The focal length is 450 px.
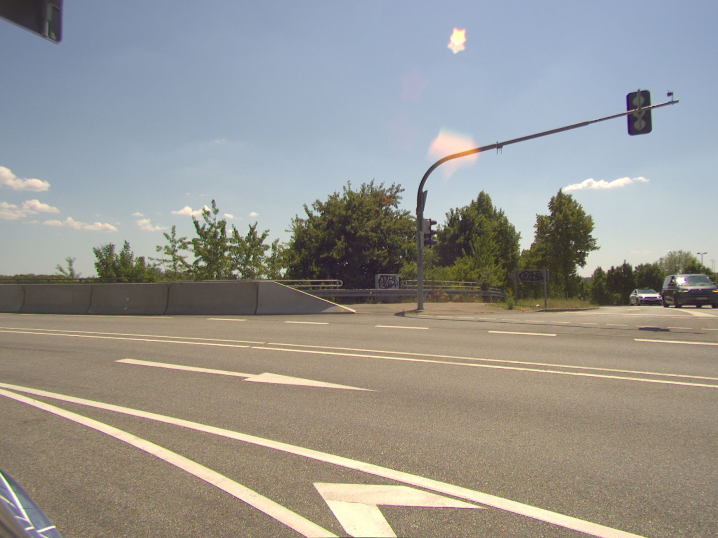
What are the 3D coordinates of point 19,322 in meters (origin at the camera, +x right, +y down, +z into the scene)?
(-11.29, 1.73, 15.05)

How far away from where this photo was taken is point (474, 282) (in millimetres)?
27207

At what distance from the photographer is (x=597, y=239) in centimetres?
3261

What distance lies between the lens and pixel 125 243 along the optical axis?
2379 cm

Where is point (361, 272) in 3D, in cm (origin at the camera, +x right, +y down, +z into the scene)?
(17, 17, 2282)

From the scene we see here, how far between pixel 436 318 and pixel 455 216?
69.1ft

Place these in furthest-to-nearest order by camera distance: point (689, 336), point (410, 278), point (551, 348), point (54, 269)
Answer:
point (54, 269) > point (410, 278) > point (689, 336) > point (551, 348)

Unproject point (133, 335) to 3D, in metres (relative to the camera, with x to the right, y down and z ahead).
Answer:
(-5.56, 1.60, 11.12)

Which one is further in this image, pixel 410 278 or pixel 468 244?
pixel 468 244

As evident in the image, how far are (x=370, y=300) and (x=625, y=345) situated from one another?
12886 millimetres

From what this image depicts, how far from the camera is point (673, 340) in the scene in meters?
8.86

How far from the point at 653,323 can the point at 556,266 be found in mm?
24004

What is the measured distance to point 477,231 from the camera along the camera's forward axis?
32.3 metres

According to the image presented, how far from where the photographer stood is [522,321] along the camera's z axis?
12929 millimetres

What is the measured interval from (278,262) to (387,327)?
14.5 m

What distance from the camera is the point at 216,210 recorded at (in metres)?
21.7

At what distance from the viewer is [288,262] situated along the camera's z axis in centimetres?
2424

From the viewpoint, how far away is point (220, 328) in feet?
40.1

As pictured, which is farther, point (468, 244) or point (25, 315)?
point (468, 244)

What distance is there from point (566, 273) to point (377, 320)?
983 inches

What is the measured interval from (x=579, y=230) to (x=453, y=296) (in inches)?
625

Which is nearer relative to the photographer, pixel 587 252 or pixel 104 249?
pixel 104 249

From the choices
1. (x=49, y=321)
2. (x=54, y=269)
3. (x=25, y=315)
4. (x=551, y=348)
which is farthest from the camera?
(x=54, y=269)
